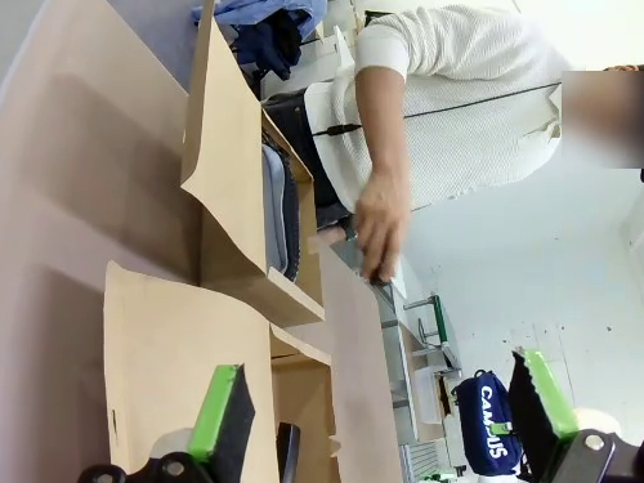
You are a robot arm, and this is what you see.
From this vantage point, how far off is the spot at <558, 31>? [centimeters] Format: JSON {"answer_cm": 269.3}
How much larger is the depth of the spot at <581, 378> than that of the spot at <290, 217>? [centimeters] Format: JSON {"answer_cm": 277.5}
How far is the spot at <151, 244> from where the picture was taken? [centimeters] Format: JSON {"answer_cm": 45.1}
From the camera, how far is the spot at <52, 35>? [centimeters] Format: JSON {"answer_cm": 35.2}
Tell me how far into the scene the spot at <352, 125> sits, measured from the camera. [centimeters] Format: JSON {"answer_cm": 89.6}
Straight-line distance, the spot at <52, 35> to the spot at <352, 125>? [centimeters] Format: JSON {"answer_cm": 62.7}
